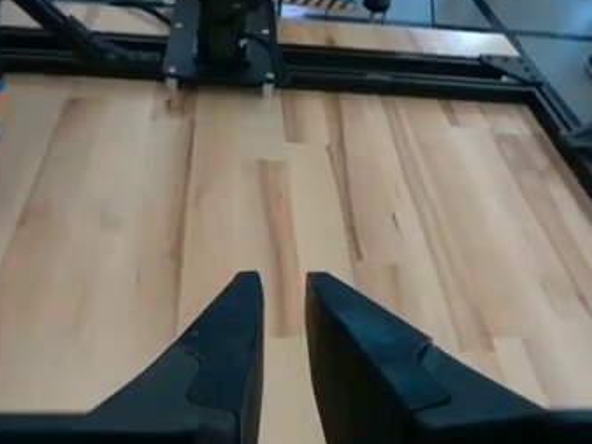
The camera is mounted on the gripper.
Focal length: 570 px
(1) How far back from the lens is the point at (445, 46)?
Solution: 0.78 m
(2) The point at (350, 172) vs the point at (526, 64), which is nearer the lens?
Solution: The point at (350, 172)
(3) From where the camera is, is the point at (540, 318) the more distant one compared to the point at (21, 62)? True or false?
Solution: False
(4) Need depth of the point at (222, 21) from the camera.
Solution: 0.59 m
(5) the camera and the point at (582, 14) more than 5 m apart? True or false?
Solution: False
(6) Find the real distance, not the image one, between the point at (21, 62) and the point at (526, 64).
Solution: 0.60 m
